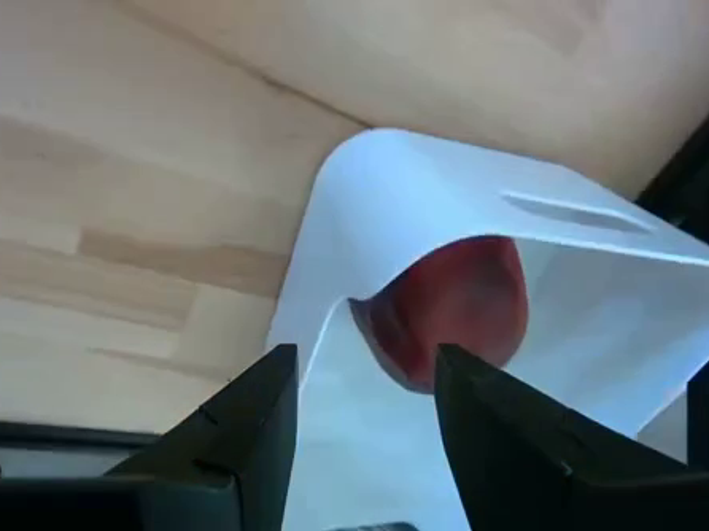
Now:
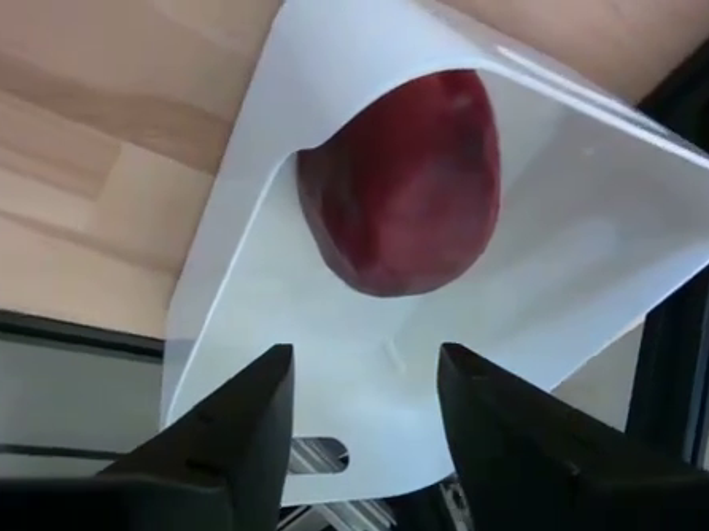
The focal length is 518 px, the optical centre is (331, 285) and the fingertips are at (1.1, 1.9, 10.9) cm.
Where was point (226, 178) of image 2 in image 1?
[287, 303]
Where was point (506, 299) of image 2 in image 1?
[550, 381]
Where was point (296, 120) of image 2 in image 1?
[344, 272]
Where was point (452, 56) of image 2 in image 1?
[469, 223]
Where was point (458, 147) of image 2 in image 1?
[482, 269]
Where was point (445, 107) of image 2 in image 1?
[469, 249]
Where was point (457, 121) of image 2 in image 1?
[480, 254]
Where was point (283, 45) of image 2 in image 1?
[326, 206]
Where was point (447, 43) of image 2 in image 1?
[463, 211]
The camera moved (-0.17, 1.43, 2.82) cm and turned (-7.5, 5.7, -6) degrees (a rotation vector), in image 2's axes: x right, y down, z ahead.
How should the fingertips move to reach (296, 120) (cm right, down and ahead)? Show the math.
Match in image 1: (344, 272)
Lens distortion: small
With the camera's turn undone = (344, 272) rotated by (7.5, -5.7, 6) degrees = (297, 202)
Disparity in y = 202 − 120 = 82 px
Pixels from centre = 202 − 285 = -83 px
Depth = (focal length × move down − pixels from centre × move ahead) ÷ disparity = (518 × 1.43 − (-83) × 2.82) ÷ 82 = (740.74 − (-234.06)) ÷ 82 = 974.8 ÷ 82 = 11.9 cm
Right of the camera = (x − centre x) × depth ÷ focal length = (296 − 331) × 11.9 ÷ 518 = -0.8 cm
Down from the camera = (y − centre y) × depth ÷ focal length = (120 − 285) × 11.9 ÷ 518 = -3.8 cm
From the fingertips = (right, down, depth) − fingertips = (-0.8, -3.8, 11.9) − (1.1, 1.9, 10.9) = (-1.9, -5.7, 1.0) cm
Is that point where the fingertips would close? no
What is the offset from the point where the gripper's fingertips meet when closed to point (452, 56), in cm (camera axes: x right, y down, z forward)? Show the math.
Match in image 1: (469, 223)
Lens distortion: small
With the camera's turn undone = (469, 223) rotated by (7.5, -5.7, 6) degrees = (427, 167)
Disparity in y = 167 − 56 = 111 px
Pixels from centre = 167 − 285 = -118 px
Depth = (focal length × move down − pixels from centre × move ahead) ÷ disparity = (518 × 1.43 − (-118) × 2.82) ÷ 111 = (740.74 − (-332.76)) ÷ 111 = 1073.5 ÷ 111 = 9.7 cm
Right of the camera = (x − centre x) × depth ÷ focal length = (452 − 331) × 9.7 ÷ 518 = 2.3 cm
Down from the camera = (y − centre y) × depth ÷ focal length = (56 − 285) × 9.7 ÷ 518 = -4.3 cm
From the fingertips = (right, down, depth) − fingertips = (2.3, -4.3, 9.7) − (1.1, 1.9, 10.9) = (1.2, -6.2, -1.2) cm
Is that point where the fingertips would close? no
